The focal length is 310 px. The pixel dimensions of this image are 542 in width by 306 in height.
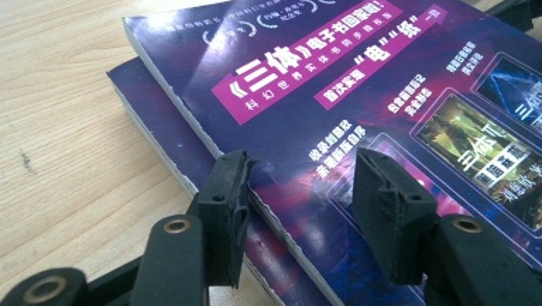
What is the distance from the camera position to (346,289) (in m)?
0.081

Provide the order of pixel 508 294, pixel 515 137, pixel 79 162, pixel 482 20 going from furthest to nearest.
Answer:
pixel 482 20, pixel 79 162, pixel 515 137, pixel 508 294

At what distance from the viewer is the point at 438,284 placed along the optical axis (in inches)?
2.48

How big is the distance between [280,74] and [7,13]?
0.704 ft

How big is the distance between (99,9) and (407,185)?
24.8 centimetres

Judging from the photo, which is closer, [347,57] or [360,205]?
[360,205]

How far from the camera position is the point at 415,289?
0.082 meters

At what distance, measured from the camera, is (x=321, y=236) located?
9.0cm

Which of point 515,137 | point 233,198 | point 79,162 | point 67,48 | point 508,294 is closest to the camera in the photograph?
point 508,294

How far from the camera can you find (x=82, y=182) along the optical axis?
146 millimetres

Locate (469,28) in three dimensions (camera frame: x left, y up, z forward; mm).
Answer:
(-112, 70, 173)

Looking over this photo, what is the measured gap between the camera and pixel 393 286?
8.2 centimetres

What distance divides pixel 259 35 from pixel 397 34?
77mm

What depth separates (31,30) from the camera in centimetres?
20.8

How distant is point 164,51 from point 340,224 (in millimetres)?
107

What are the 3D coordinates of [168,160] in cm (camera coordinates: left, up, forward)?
(3.7, -0.3, 11.1)

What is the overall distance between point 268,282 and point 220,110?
6.5 centimetres

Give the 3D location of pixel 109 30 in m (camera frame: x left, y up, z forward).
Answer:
(0.112, 0.085, 0.212)

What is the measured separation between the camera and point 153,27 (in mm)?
148

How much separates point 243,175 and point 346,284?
4.2 centimetres

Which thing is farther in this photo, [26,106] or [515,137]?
[26,106]

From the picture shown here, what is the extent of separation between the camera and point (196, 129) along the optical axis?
112 mm

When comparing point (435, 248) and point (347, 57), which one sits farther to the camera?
point (347, 57)
